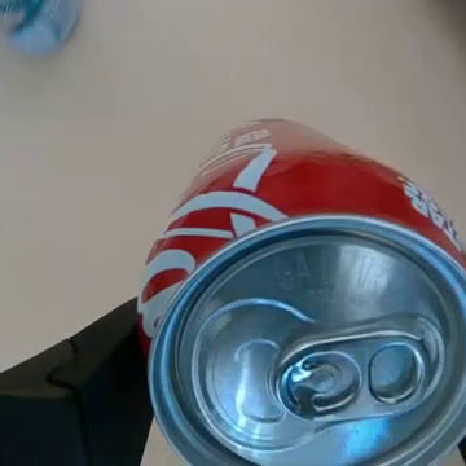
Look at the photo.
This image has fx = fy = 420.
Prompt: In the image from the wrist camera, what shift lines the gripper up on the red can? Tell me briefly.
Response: Correction is 0.006 m to the left and 0.039 m up.

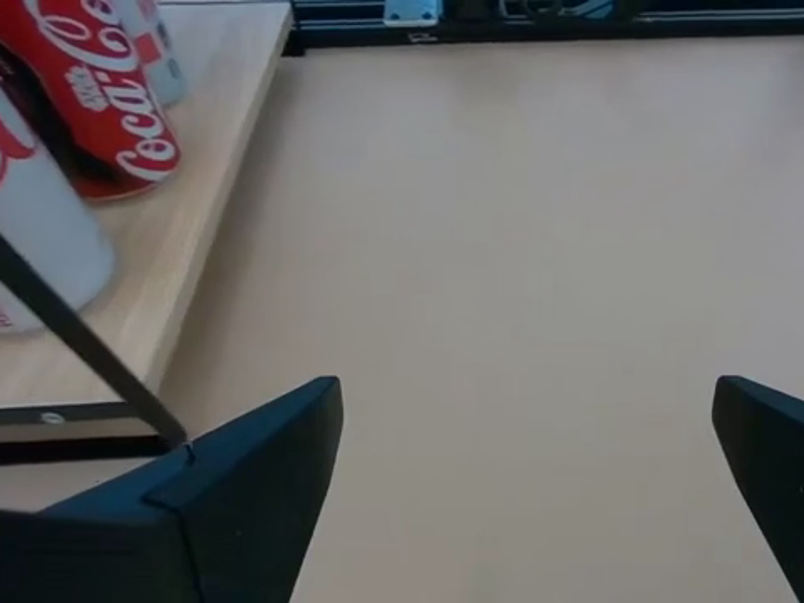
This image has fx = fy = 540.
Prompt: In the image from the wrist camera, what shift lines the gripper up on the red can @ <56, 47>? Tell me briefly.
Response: Correction is 0.190 m to the left and 0.081 m up.

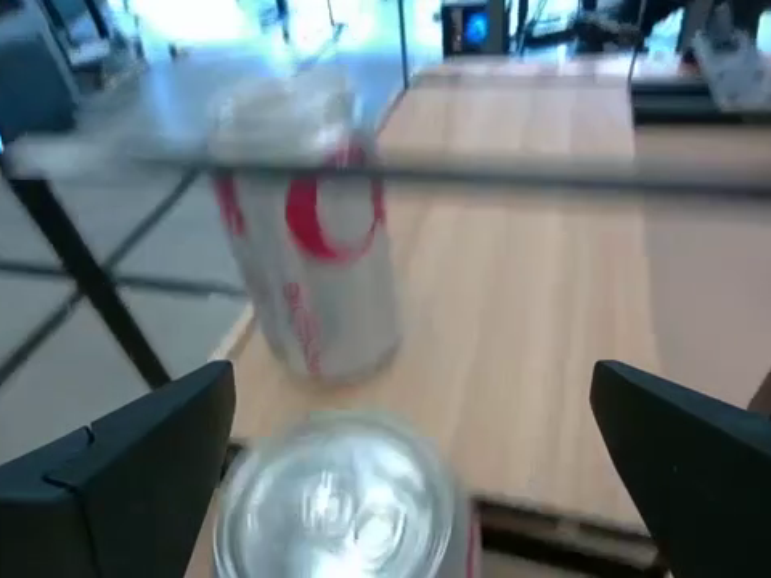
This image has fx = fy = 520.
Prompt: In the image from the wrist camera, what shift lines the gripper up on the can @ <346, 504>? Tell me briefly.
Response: Correction is 0.014 m to the left and 0.025 m down.

